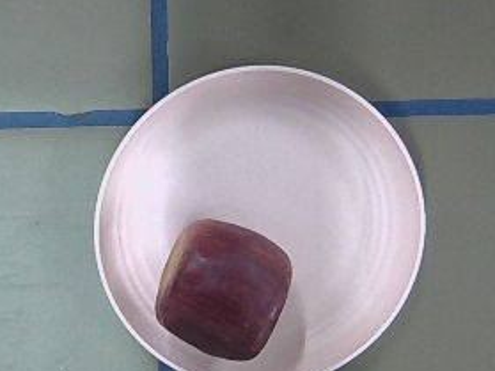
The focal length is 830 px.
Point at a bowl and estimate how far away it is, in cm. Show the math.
Position in the image: (274, 149)
Endpoints: (94, 228), (424, 228)
Apparent size = 424 - 94 = 330 px
Real size: about 19.6 cm
Depth = focal length * real size / apparent size = 830 * 19.6 / 330 = 49.3 cm
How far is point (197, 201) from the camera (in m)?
0.51
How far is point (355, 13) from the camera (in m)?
0.49
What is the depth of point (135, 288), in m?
0.51
